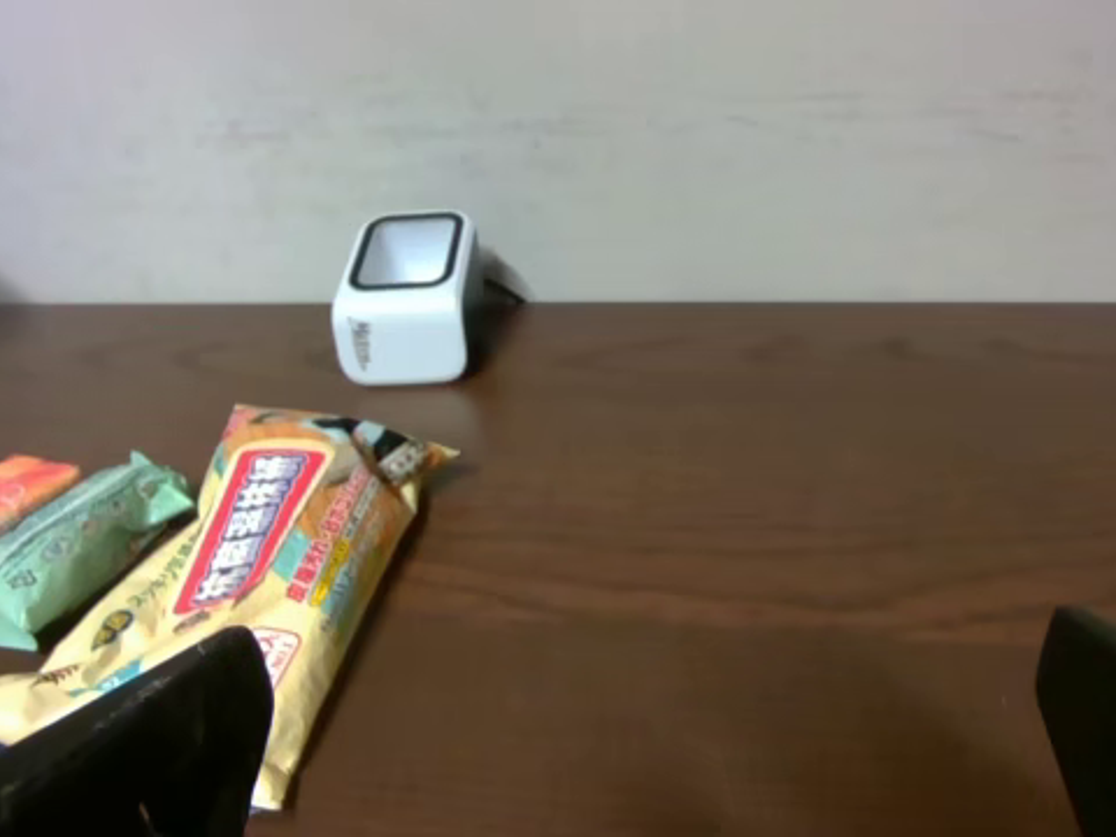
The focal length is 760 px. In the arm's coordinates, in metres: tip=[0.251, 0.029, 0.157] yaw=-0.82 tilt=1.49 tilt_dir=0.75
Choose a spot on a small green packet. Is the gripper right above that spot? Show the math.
Small green packet: at (33, 573)
Spot straight below the gripper: below the image
Error right in the image ≈ -0.268 m
Error up in the image ≈ 0.180 m
Image right, in the arm's axes = (cos(yaw), sin(yaw)) = (cos(-0.82), sin(-0.82)) = (0.682, -0.731)
Image up, in the arm's axes = (-sin(yaw), cos(yaw)) = (0.731, 0.682)
Move = error right × image right + error up × image up = -0.268 × (0.682, -0.731) + 0.180 × (0.731, 0.682) = (-0.051, 0.319) m
Target = tip + move = (0.251, 0.029) + (-0.051, 0.319) = (0.200, 0.348) m
Distance to move = √((-0.051)² + 0.319²) = 0.323 m
Lined up (within 0.02 m)? 0.323 ≥ 0.02, so no
